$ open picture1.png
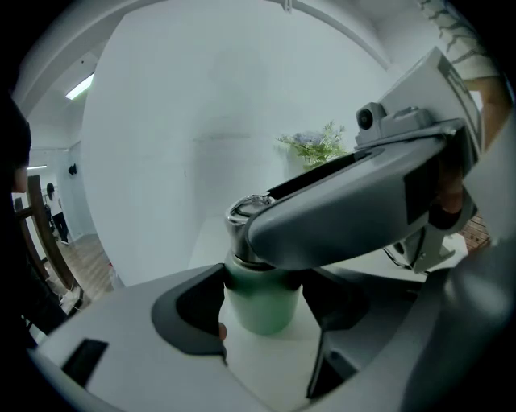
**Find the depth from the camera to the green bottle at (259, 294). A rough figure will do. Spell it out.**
nine centimetres

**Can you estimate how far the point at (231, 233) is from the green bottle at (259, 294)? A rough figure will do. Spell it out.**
six centimetres

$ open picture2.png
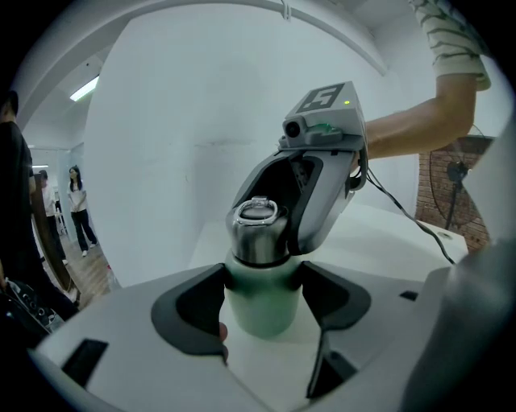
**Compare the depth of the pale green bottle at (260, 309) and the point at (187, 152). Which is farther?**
the point at (187, 152)

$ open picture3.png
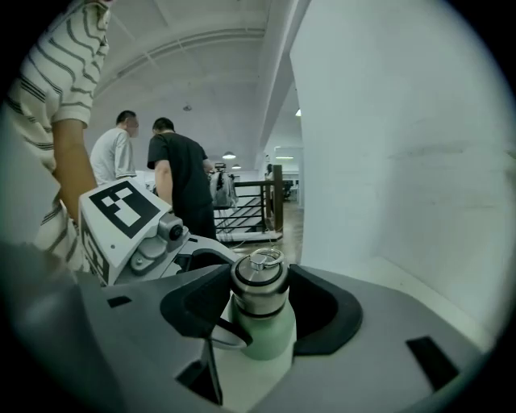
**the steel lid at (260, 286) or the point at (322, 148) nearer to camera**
the steel lid at (260, 286)

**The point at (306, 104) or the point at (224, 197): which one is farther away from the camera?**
the point at (224, 197)

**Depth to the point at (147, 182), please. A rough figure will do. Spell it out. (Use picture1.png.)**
thirty-four centimetres

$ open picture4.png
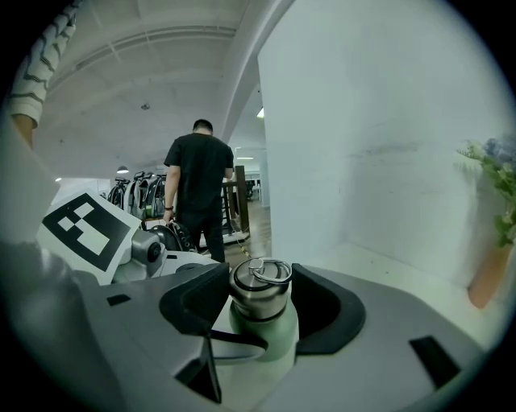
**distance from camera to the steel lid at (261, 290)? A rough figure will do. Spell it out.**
eight centimetres

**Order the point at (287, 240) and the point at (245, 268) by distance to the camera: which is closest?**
the point at (245, 268)

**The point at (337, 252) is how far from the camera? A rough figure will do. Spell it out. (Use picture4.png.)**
thirty-two centimetres

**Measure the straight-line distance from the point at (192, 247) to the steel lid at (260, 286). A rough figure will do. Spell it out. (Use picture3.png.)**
nine centimetres

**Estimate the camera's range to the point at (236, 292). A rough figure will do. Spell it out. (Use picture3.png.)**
eight centimetres

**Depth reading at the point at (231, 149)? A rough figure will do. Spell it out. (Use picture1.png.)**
thirty-nine centimetres

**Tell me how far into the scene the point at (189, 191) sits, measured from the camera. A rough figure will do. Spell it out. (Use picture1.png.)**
thirty-nine centimetres

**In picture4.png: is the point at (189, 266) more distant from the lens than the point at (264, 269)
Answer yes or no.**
yes

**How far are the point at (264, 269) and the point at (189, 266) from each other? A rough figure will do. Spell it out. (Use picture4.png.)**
eight centimetres

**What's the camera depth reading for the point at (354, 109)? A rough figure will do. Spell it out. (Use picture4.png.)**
twenty-five centimetres

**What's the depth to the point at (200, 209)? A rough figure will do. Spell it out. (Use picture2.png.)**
forty-one centimetres

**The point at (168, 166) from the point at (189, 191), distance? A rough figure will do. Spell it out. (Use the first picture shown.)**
eleven centimetres

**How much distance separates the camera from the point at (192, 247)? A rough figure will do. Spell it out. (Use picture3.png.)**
thirteen centimetres

